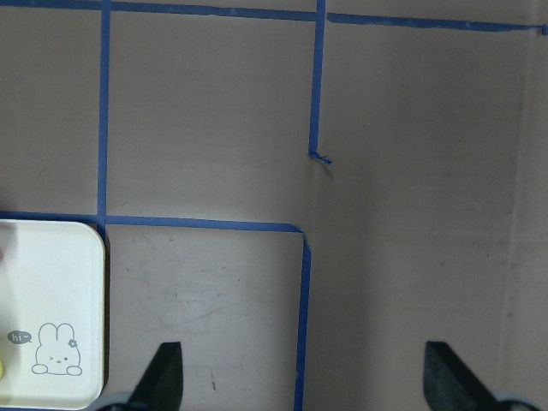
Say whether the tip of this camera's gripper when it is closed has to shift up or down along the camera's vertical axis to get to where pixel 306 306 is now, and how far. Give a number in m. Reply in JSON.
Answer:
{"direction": "down", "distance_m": 0.059}

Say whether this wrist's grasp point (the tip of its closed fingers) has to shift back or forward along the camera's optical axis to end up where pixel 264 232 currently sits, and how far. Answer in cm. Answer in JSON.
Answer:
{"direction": "forward", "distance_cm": 30.2}

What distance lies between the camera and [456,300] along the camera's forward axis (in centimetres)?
46.9

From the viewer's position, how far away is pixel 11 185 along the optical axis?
456 mm

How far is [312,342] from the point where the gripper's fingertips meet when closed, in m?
0.33

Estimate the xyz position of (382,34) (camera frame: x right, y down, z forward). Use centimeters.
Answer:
(12.0, -19.5, 44.8)

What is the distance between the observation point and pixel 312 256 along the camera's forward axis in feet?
1.52

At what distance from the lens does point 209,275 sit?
46.6 centimetres

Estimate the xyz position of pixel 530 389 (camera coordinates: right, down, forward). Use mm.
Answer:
(308, 220, 478)

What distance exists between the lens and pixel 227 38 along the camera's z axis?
0.45 meters

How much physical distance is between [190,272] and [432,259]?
284 millimetres

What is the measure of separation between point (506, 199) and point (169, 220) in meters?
0.39

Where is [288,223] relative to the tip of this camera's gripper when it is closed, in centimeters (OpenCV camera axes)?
(0.3, -3.9, 30.1)

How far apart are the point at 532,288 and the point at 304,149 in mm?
317

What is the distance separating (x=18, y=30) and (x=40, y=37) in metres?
0.03

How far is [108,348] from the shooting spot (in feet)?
1.54

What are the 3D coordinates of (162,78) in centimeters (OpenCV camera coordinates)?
(-12.9, -14.6, 44.9)

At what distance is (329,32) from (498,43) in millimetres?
193

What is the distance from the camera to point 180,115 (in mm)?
452

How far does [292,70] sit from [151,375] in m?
0.39

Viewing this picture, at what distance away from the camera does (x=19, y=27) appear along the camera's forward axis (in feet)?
1.46

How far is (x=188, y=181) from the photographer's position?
0.46m
